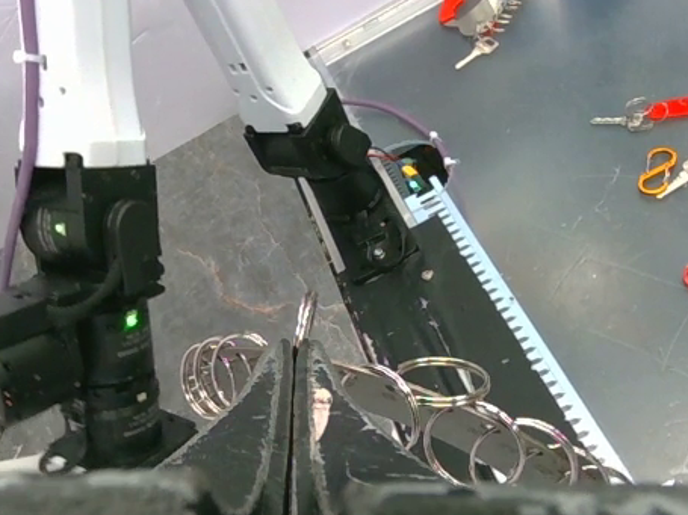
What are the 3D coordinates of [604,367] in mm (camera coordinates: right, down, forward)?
(187, 80, 483)

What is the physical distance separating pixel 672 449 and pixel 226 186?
53.9cm

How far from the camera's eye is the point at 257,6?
475 mm

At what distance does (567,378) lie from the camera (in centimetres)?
48.8

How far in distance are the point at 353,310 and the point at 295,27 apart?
0.439 metres

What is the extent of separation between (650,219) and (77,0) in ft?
1.478

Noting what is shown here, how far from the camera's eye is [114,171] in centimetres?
37.4

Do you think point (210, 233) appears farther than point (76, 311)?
Yes

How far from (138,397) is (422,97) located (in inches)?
18.85

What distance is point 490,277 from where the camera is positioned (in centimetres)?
56.5

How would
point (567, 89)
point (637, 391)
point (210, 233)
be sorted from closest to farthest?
point (637, 391), point (567, 89), point (210, 233)

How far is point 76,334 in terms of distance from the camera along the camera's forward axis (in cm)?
37.2

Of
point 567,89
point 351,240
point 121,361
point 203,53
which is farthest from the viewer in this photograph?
point 203,53

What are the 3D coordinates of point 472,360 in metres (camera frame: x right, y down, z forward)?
(0.101, 0.082, 0.524)

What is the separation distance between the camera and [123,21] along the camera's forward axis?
37.9cm

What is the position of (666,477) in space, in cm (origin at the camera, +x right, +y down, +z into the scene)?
(20.5, 14.1, 42.5)

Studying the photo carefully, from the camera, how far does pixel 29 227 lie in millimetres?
381

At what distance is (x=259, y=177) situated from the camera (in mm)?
765

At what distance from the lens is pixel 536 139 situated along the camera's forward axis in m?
0.639

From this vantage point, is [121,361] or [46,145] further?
[121,361]

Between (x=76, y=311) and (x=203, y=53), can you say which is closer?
(x=76, y=311)

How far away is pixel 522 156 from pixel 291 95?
0.793 ft

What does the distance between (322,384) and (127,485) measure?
85 mm
